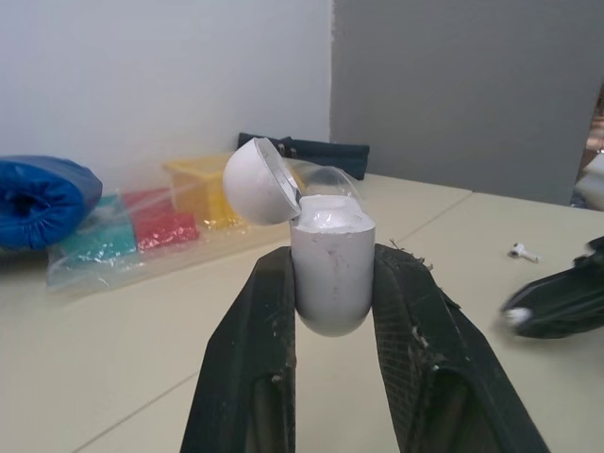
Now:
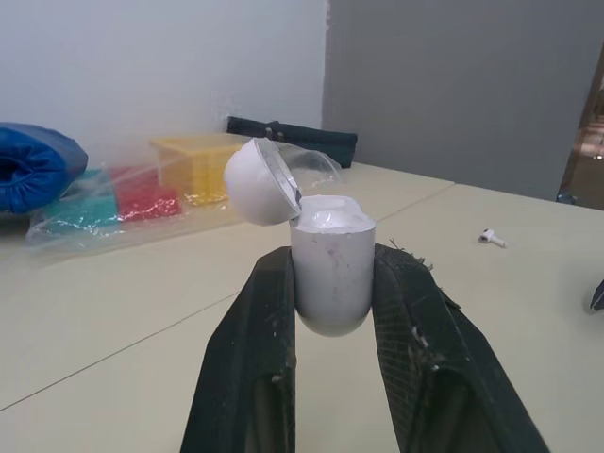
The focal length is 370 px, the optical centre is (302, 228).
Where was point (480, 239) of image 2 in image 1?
[510, 254]
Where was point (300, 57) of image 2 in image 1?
[307, 72]
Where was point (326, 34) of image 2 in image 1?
[331, 48]
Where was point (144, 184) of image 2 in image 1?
[161, 211]
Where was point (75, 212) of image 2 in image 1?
[94, 247]
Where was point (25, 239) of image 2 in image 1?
[46, 277]
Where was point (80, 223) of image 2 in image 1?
[101, 257]
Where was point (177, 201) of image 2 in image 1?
[197, 228]
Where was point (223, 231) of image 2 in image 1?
[245, 258]
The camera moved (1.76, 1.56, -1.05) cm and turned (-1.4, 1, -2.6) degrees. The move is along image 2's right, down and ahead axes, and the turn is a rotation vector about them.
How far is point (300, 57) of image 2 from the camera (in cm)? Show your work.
Match in image 1: (307, 72)
Lens distortion: small
With the camera's turn undone = (307, 72) rotated by (1.4, -1, 2.6) degrees = (308, 62)
Shift in x = 308 - 300 = 8 px, too small to triangulate
Estimated depth ≈ 84.0 cm
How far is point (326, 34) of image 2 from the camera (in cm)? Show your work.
Match in image 1: (331, 48)
Lens distortion: small
With the camera's turn undone = (331, 48) rotated by (1.4, -1, 2.6) degrees = (333, 38)
Shift in x = 333 - 326 = 7 px, too small to triangulate
Estimated depth ≈ 87.4 cm
